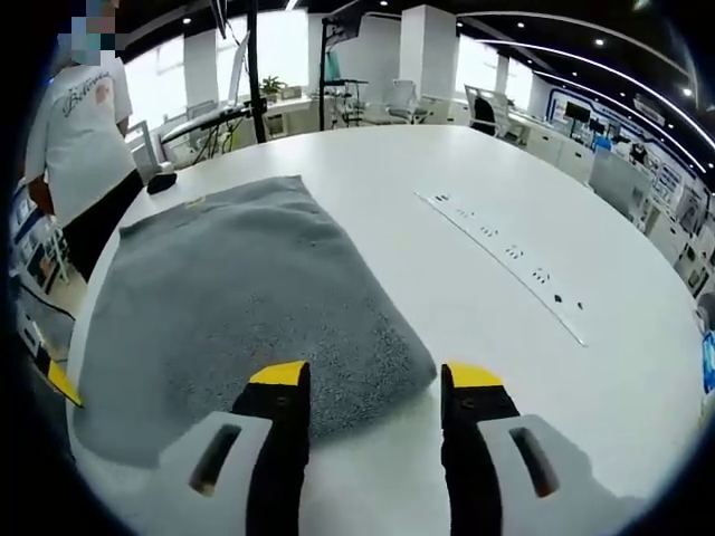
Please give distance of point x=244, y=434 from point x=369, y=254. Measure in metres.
0.185
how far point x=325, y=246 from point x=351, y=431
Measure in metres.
0.155
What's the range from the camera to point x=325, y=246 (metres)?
0.213
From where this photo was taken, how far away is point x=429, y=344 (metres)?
0.154
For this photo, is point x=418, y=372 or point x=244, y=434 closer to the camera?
point x=244, y=434
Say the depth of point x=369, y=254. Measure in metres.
0.220
